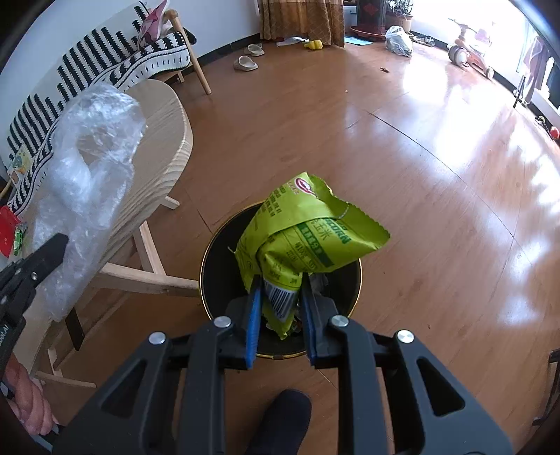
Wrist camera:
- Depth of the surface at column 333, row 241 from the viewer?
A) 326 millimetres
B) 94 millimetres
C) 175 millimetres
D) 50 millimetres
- B
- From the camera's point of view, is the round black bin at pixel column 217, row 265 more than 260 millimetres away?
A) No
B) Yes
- B
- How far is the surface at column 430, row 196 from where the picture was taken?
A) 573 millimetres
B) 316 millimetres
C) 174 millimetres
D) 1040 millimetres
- A
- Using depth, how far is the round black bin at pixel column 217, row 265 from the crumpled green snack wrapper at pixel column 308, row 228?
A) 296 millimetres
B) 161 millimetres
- A
